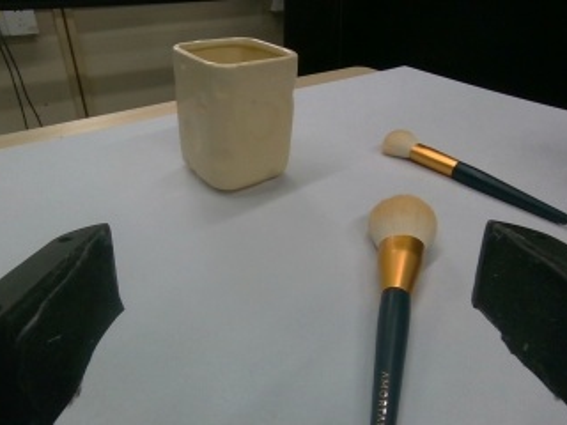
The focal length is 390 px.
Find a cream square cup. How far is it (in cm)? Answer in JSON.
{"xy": [236, 110], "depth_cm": 28.6}
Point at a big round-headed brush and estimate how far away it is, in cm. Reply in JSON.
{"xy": [399, 266], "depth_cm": 23.3}
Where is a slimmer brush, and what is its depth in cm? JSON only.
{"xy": [466, 174], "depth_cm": 35.2}
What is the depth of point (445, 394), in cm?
18.9
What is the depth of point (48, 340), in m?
0.06
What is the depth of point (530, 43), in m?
0.95
